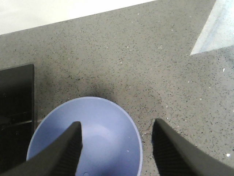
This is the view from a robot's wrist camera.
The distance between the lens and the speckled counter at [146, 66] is 36.8 cm.
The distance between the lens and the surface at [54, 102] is 34.9 cm.
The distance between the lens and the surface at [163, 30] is 40.7 cm.
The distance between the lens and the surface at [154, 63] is 37.0 cm.
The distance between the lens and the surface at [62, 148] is 8.0 cm.
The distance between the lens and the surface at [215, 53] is 36.8 cm.
